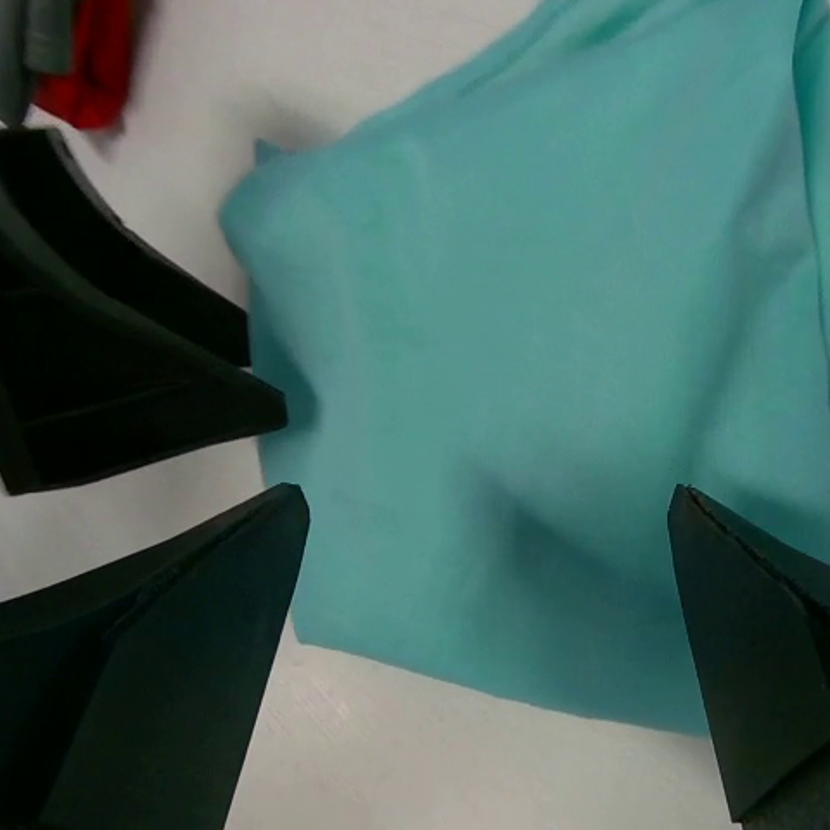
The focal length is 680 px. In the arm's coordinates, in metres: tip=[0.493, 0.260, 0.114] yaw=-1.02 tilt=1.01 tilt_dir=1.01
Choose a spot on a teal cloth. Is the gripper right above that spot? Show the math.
Teal cloth: pixel (552, 294)
Spot straight below the gripper: (615, 479)
Error right in the picture ≈ -0.021 m
Error up in the picture ≈ 0.055 m
Picture right, in the arm's axes = (cos(yaw), sin(yaw)) = (cos(-1.02), sin(-1.02)) = (0.523, -0.852)
Picture up, in the arm's axes = (-sin(yaw), cos(yaw)) = (0.852, 0.523)
Move = error right × picture right + error up × picture up = -0.021 × (0.523, -0.852) + 0.055 × (0.852, 0.523) = (0.036, 0.047) m
Goal = tip + move = (0.493, 0.260) + (0.036, 0.047) = (0.529, 0.307) m
Length of the move = √(0.036² + 0.047²) = 0.059 m
Lined up (within 0.02 m)? 0.059 ≥ 0.02, so no
